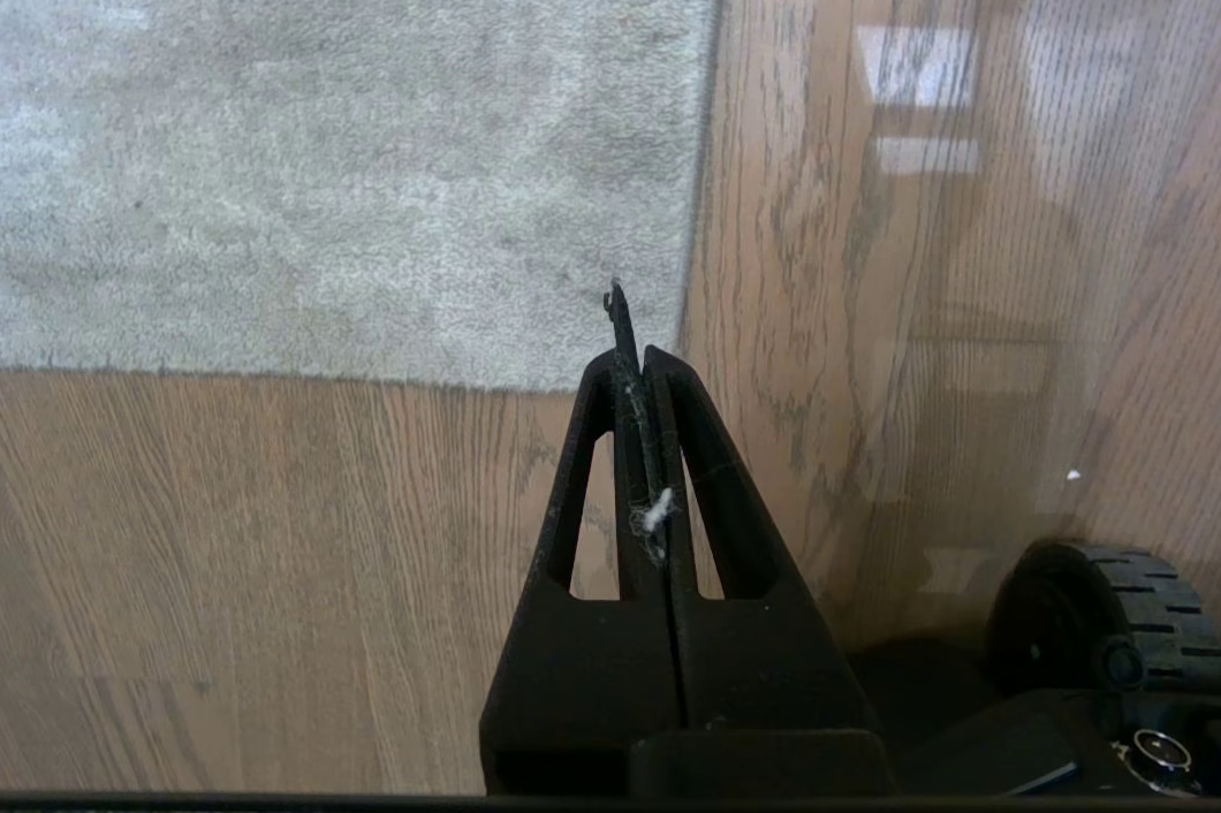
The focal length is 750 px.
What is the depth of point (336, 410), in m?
0.514
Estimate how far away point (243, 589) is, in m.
0.587
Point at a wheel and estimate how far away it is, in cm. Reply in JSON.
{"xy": [1098, 624], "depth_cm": 44.9}
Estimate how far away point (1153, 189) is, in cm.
43.9
